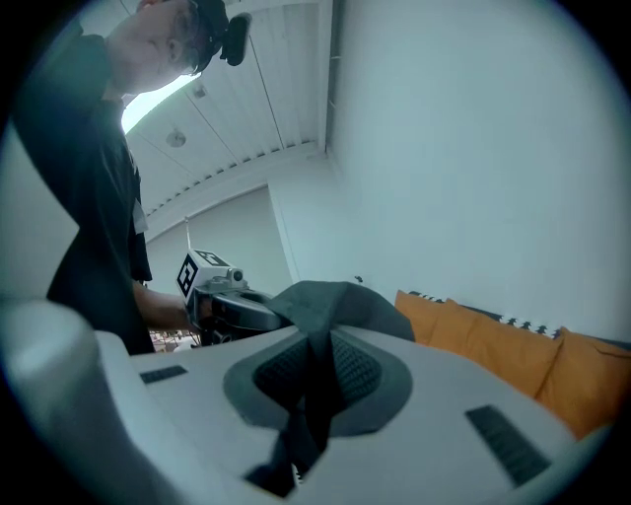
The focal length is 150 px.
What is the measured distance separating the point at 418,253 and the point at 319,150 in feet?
6.21

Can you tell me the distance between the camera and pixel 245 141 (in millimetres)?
1507

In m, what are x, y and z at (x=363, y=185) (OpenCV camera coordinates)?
(0.438, -0.629, 1.339)

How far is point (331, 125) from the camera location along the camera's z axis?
1538 mm

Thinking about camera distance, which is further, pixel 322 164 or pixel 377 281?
pixel 322 164

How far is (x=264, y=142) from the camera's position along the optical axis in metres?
1.64

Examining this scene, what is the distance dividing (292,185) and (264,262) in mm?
1130

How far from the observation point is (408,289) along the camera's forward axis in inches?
40.61

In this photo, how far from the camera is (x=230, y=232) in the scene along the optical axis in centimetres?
205.4

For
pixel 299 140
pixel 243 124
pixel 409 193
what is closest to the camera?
pixel 409 193

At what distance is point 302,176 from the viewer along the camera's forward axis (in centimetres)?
192.1

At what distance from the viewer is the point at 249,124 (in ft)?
4.23

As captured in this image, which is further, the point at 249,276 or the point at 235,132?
the point at 249,276

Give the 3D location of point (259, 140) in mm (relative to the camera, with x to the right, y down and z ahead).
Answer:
(-746, -1414, 1577)

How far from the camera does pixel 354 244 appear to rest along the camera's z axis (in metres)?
1.82

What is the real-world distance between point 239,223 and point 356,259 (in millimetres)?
1759

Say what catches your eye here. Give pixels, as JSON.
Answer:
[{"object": "sofa", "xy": [513, 345]}, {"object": "backpack fabric", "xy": [314, 336]}]

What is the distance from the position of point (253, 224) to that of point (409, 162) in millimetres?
1998
